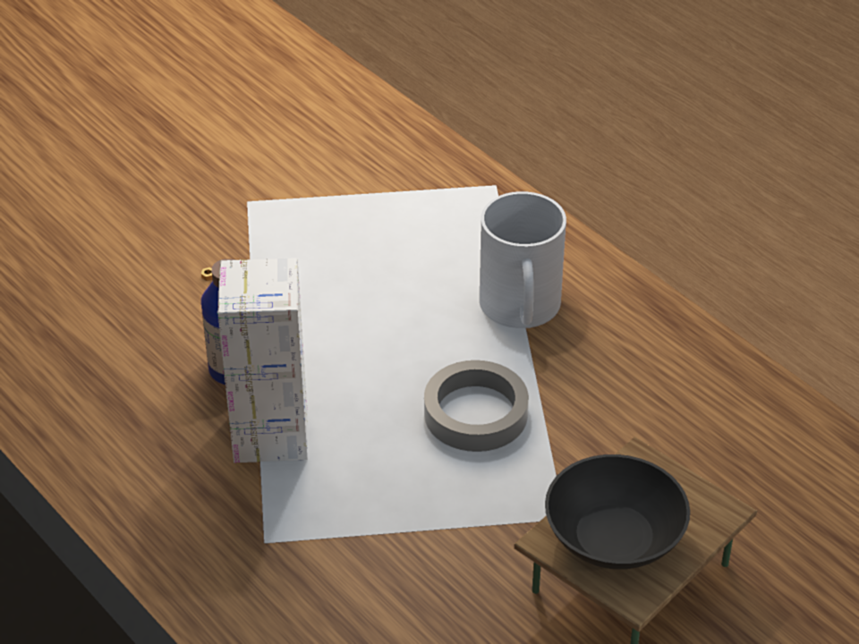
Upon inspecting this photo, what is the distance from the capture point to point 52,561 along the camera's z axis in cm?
122.0

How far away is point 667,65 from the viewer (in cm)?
338.3

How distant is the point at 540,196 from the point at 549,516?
0.428 meters

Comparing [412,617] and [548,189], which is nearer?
[412,617]

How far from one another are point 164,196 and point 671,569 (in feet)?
2.559

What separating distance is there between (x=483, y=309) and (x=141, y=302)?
35.7 cm

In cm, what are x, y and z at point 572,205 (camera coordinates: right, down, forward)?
(23.8, -19.5, 309.0)

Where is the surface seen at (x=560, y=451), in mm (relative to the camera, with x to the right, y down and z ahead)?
(126, 124, 1785)

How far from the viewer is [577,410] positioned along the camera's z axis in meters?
1.824

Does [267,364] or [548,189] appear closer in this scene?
[267,364]

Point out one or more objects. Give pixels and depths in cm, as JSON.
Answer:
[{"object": "mug", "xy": [522, 269], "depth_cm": 185.6}]

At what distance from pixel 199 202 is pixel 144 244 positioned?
0.294ft

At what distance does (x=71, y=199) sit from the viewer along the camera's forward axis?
2.066 m

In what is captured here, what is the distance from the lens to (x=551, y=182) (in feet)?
10.280

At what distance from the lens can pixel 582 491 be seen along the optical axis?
5.356ft

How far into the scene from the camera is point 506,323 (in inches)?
75.18

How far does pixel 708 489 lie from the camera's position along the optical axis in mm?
1655

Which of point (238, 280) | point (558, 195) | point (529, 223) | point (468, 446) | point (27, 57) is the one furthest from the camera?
point (558, 195)
